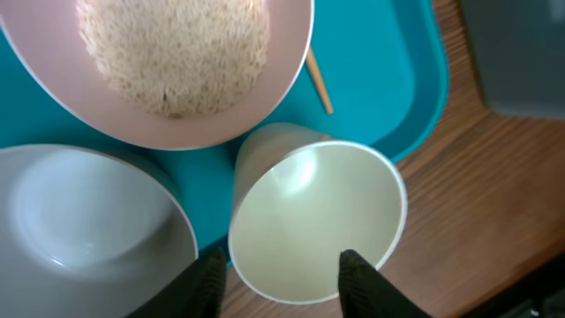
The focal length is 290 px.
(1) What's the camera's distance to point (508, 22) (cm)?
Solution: The estimated depth of point (508, 22) from the camera is 17.1 cm.
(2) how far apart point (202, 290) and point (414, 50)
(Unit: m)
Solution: Measured point to point, point (202, 290) and point (414, 50) are 0.189 m apart.
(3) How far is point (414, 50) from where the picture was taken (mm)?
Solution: From where the picture was taken, point (414, 50) is about 188 mm away.
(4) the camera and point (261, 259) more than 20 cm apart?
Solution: no
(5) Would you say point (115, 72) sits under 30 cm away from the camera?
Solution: yes
